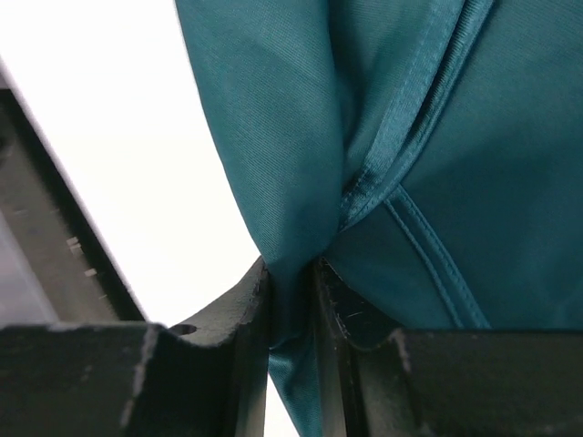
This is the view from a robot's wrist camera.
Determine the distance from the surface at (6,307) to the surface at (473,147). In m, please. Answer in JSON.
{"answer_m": 0.574}
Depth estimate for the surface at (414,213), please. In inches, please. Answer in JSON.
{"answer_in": 4.6}
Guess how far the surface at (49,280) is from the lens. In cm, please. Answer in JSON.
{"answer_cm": 33.9}
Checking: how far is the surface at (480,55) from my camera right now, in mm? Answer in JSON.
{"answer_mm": 98}
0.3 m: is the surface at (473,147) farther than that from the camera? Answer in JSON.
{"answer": false}
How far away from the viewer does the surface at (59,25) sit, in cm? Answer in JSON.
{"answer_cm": 20.9}
